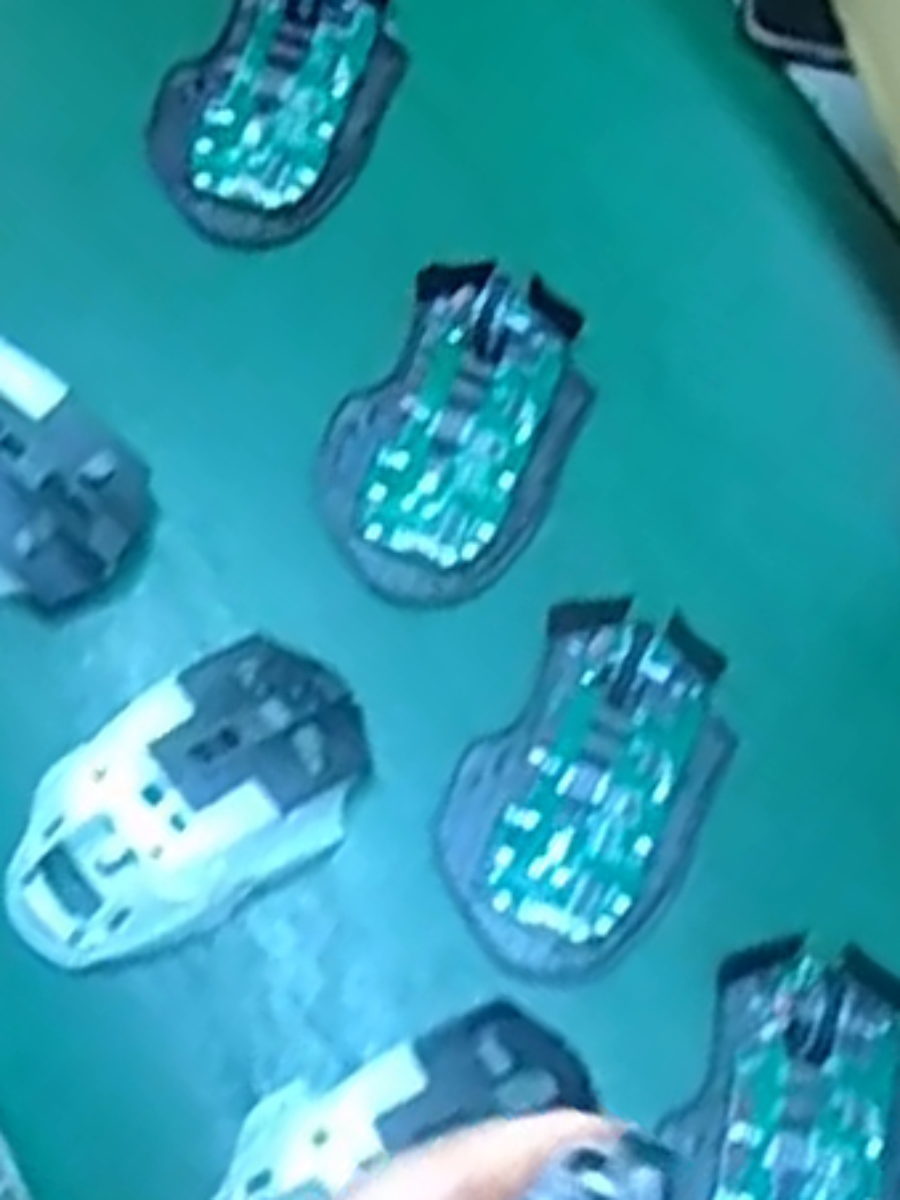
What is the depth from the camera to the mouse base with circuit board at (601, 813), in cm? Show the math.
Opposite edges: (676, 615), (501, 967)
True span parallel to the image plane ≈ 11.9 cm
Span in the image = √((676 - 501)² + (967 - 615)²) = 393 px
Focal length ≈ 1830 px
Distance = focal length × true span / span in the image = 1830 × 11.9 / 393 = 55.4 cm
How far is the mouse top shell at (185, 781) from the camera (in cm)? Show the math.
Opposite edges: (7, 915), (354, 698)
True span parallel to the image plane ≈ 12.1 cm
Span in the image = √((354 - 7)² + (915 - 698)²) = 409 px
Distance = focal length × true span / span in the image = 1830 × 12.1 / 409 = 54.1 cm
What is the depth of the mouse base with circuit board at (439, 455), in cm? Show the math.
Opposite edges: (549, 286), (368, 587)
True span parallel to the image plane ≈ 11.4 cm
Span in the image = √((549 - 368)² + (587 - 286)²) = 351 px
Distance = focal length × true span / span in the image = 1830 × 11.4 / 351 = 59.4 cm
